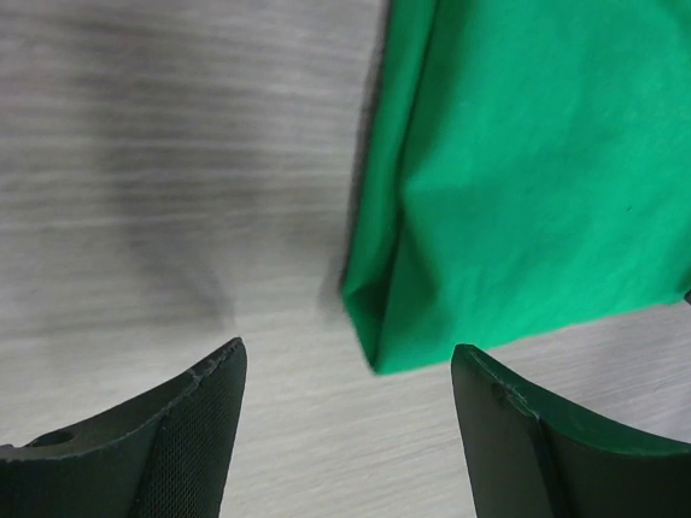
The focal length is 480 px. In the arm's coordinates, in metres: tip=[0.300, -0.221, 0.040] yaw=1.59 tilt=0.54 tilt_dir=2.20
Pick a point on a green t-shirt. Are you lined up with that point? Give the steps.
Green t-shirt: pixel (555, 181)
Spot straight below the gripper: (318, 304)
Error right in the picture ≈ 0.084 m
Error up in the picture ≈ 0.039 m
Picture right, in the arm's axes = (cos(yaw), sin(yaw)) = (cos(1.59), sin(1.59)) = (-0.019, 1.000)
Picture up, in the arm's axes = (-sin(yaw), cos(yaw)) = (-1.000, -0.019)
Move = error right · picture right + error up · picture up = 0.084 · (-0.019, 1.000) + 0.039 · (-1.000, -0.019) = (-0.041, 0.083) m
Target = tip + move = (0.300, -0.221) + (-0.041, 0.083) = (0.259, -0.138) m
Length of the move = √((-0.041)² + 0.083²) = 0.093 m
Lined up (within 0.02 m)? 0.093 ≥ 0.02, so no
